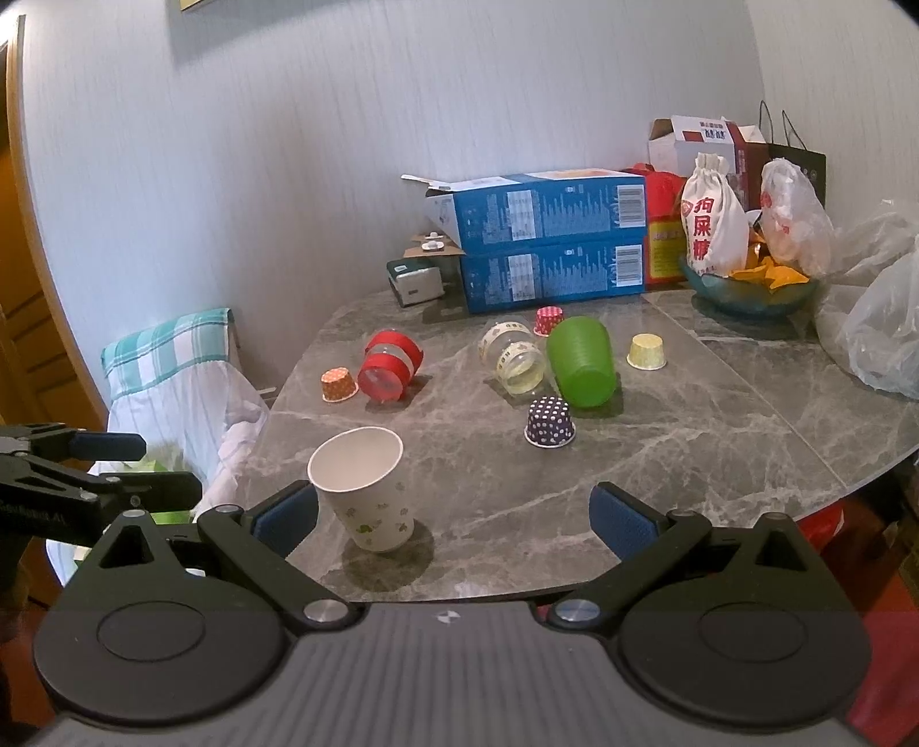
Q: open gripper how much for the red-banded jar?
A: about 64 millimetres
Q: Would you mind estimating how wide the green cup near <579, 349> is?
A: about 64 millimetres
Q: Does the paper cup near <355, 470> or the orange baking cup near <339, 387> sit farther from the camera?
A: the orange baking cup
